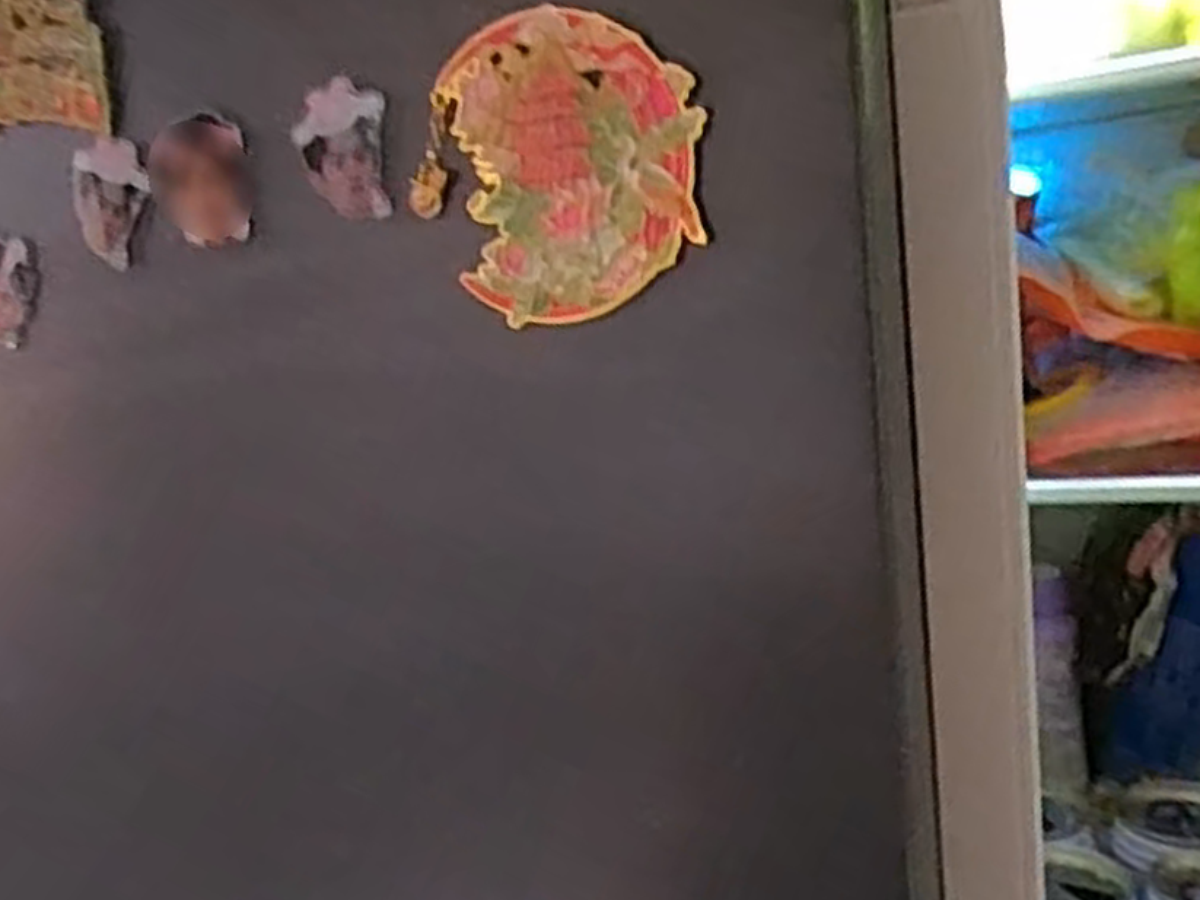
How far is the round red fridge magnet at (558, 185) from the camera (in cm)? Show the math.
Opposite edges: (558, 5), (558, 326)
Physical size ≈ 8.3 cm
Apparent size = 326 − 5 = 321 px
Focal length ≈ 1120 px
Distance from the camera = focal length × physical size / apparent size = 1120 × 8.3 / 321 = 29.0 cm
